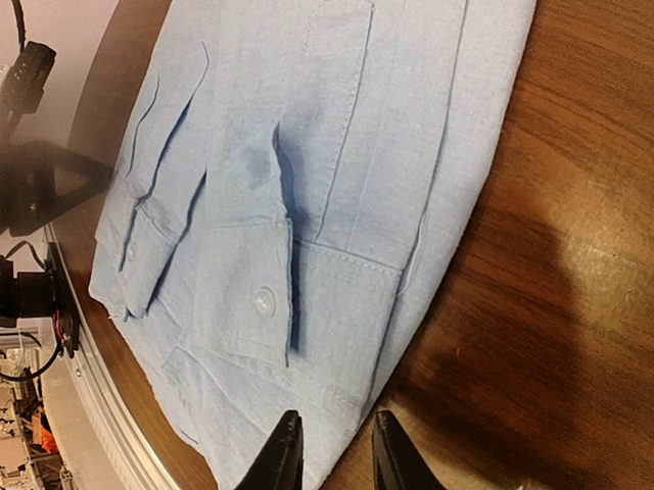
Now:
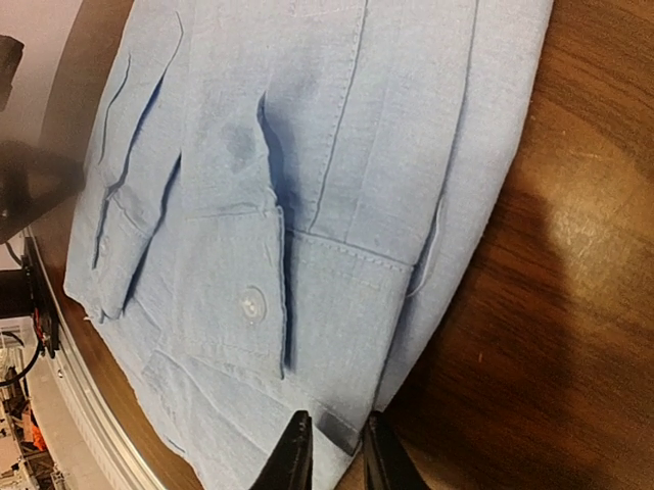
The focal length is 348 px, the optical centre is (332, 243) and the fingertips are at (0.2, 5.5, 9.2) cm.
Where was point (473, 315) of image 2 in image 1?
[450, 314]
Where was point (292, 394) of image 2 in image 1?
[302, 381]
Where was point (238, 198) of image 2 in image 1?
[255, 211]
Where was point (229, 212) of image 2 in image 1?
[246, 223]
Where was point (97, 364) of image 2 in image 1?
[116, 363]
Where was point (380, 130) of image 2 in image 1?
[375, 156]
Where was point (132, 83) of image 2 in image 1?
[160, 104]
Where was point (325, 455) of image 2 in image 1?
[329, 433]
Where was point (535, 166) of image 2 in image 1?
[505, 186]
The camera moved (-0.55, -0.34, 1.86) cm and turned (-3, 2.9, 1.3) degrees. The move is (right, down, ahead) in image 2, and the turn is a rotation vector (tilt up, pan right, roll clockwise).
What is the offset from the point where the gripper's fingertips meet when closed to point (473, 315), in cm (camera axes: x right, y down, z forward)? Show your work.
Same point in image 1: (450, 314)
Lens distortion: small
With the camera's turn undone = (450, 314) rotated by (3, -2.9, -1.3) degrees = (431, 292)
Shift in x = 431 - 473 = -42 px
Pixels from centre = 431 - 332 = 99 px
Depth = (focal length * move right - pixels from centre * move ahead) / shift = (348 * (-0.55) - 99 * 1.86) / (-42) = (-191.4 - 184.14) / (-42) = -375.54 / (-42) = 8.9 cm
Right of the camera ≈ 3.9 cm
Down from the camera ≈ 2.0 cm
Offset = (right, down, depth) - fingertips = (3.9, 2.0, 8.9) - (0.2, 5.5, 9.2) = (3.7, -3.5, -0.3) cm
If I closed now, would that point be between the fingertips? no
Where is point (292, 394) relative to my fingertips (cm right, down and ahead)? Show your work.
Same point in image 1: (302, 381)
Lens distortion: small
With the camera's turn undone = (302, 381) rotated by (3, -2.9, -1.3) degrees = (288, 362)
Shift in y = 362 - 394 = -32 px
Pixels from centre = 362 - 243 = 119 px
Depth = (focal length * move down - pixels from centre * move ahead) / shift = (348 * (-0.34) - 119 * 1.86) / (-32) = (-118.32 - 221.34) / (-32) = -339.66 / (-32) = 10.6 cm
Right of the camera ≈ -1.3 cm
Down from the camera ≈ 5.0 cm
Offset = (right, down, depth) - fingertips = (-1.3, 5.0, 10.6) - (0.2, 5.5, 9.2) = (-1.5, -0.5, 1.4) cm
If I closed now, would that point be between the fingertips? maybe
